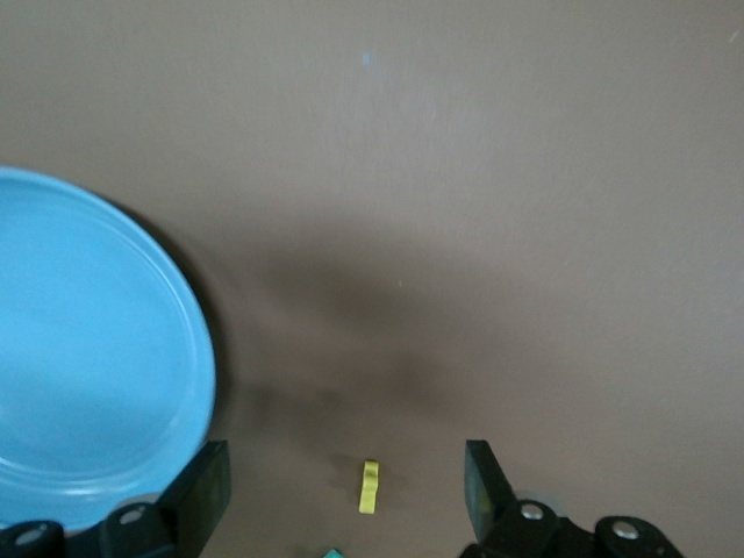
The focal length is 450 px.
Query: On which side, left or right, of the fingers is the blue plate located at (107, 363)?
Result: Hmm, left.
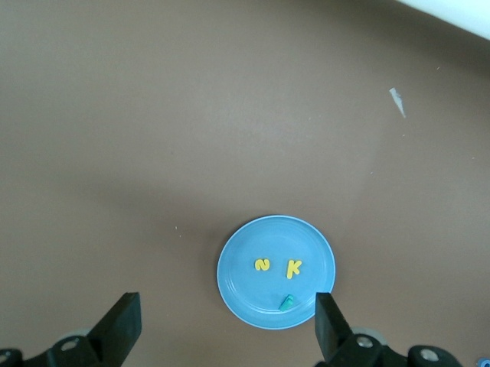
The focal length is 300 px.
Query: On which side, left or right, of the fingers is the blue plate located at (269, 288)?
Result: Hmm, right.
